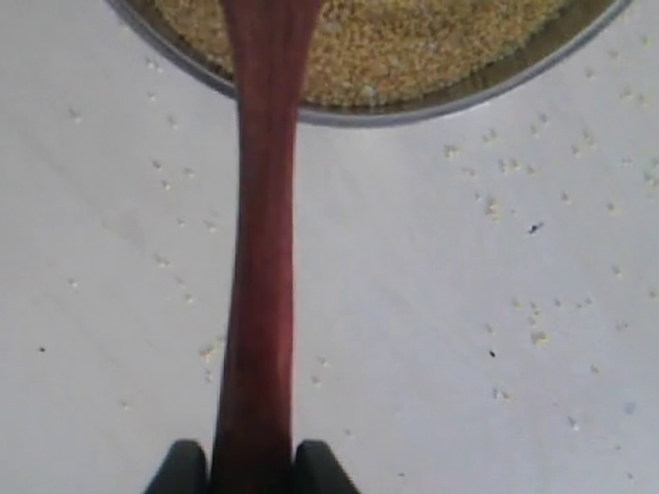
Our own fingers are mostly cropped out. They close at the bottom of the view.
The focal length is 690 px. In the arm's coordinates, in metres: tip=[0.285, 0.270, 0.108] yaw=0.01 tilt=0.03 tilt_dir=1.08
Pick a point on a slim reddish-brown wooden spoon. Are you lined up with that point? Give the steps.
Slim reddish-brown wooden spoon: pixel (269, 31)
Where the gripper would land: (248, 491)
Offset right in the picture ≈ 0.002 m
Offset up in the picture ≈ 0.074 m
Picture right, in the arm's axes = (cos(yaw), sin(yaw)) = (cos(0.01), sin(0.01)) = (1.000, 0.010)
Picture up, in the arm's axes = (-sin(yaw), cos(yaw)) = (-0.010, 1.000)
Move = offset right * picture right + offset up * picture up = 0.002 * (1.000, 0.010) + 0.074 * (-0.010, 1.000) = (0.001, 0.074) m
Target = tip + move = (0.285, 0.270) + (0.001, 0.074) = (0.286, 0.344) m
Distance to move = sqrt(0.001^2 + 0.074^2) = 0.074 m
Lined up (within 0.02 m)? 0.074 >= 0.02, so no
